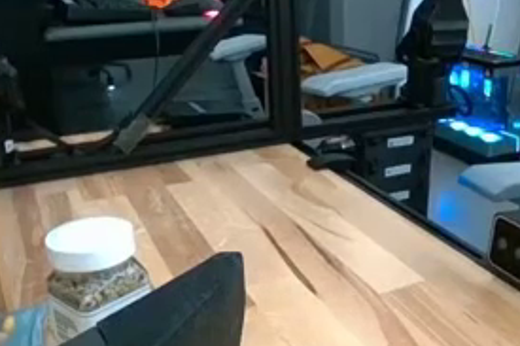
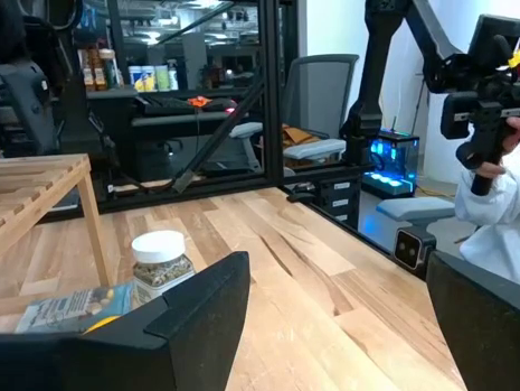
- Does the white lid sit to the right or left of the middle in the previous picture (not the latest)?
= left
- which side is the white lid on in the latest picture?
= left
